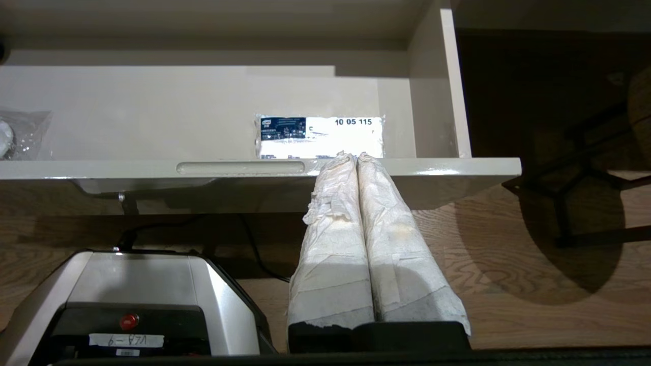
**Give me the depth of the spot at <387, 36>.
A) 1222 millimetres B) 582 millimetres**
B

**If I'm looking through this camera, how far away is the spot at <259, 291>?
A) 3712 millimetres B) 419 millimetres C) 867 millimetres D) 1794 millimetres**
C

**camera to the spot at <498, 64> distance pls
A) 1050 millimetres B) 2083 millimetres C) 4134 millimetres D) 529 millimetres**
A

